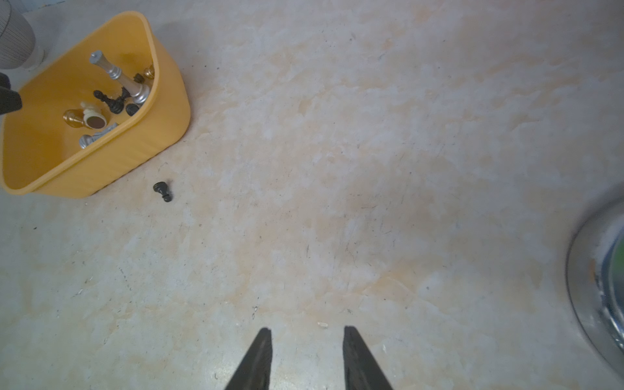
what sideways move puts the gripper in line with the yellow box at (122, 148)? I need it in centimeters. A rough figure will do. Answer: 22 centimetres left to line up with the yellow box.
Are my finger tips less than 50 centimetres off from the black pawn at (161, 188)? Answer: yes
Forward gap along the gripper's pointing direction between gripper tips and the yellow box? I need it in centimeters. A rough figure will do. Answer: 20 centimetres forward.
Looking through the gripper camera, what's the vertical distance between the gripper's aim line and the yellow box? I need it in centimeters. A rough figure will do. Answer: Looks like 3 centimetres up.
